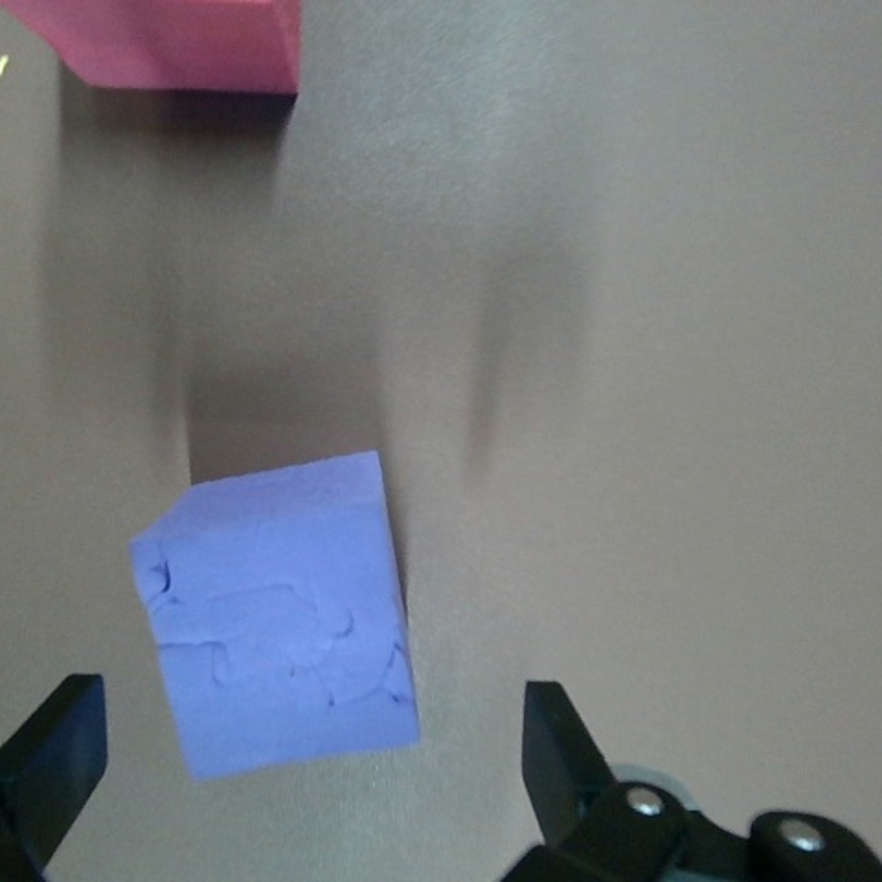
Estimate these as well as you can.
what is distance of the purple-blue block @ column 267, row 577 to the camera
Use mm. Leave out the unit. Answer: 165
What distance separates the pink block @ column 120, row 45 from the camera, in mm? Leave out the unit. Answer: 167
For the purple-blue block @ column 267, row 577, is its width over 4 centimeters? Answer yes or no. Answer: Yes
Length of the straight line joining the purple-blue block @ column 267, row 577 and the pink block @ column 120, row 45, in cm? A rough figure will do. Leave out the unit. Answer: 13
